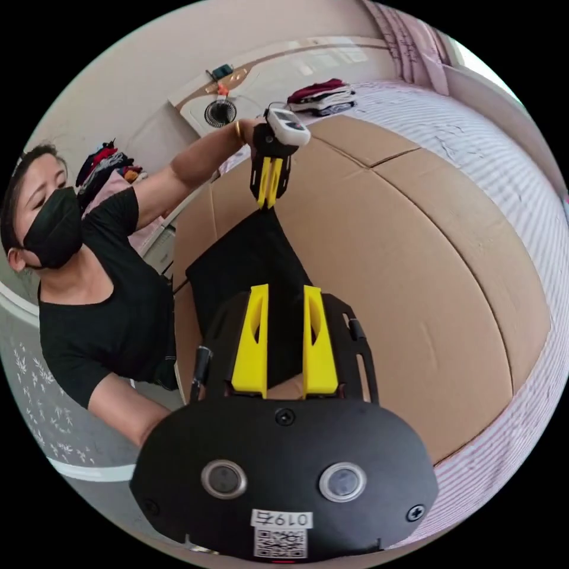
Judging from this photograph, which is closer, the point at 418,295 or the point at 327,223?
the point at 418,295

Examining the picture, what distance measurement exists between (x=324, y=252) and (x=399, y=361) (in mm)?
281

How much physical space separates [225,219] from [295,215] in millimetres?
328

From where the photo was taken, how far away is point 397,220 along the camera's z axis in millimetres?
320

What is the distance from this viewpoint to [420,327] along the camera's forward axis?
9.49 inches

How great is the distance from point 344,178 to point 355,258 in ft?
0.936

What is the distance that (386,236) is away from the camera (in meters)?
0.323

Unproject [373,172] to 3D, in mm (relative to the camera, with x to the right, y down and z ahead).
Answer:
(275, -355, 388)

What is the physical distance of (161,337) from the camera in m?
0.556

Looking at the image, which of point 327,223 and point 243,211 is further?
point 243,211

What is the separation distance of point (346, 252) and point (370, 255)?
5.5cm

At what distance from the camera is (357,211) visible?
37.6 centimetres

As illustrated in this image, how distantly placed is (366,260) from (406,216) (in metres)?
0.161

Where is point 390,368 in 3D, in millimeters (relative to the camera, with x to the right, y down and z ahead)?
(196, 141, 246)

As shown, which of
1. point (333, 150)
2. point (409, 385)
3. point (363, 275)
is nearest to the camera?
point (409, 385)

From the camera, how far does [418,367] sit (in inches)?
8.68

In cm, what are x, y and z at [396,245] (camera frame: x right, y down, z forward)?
(24.9, -9.9, 30.8)

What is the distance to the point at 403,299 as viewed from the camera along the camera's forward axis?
0.895ft

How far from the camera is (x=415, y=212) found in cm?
30.1

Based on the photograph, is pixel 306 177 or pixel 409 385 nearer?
pixel 409 385

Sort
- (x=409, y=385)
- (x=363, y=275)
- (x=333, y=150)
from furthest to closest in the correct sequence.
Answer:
(x=333, y=150)
(x=363, y=275)
(x=409, y=385)

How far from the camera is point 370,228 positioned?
34.8cm

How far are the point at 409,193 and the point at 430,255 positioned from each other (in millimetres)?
190
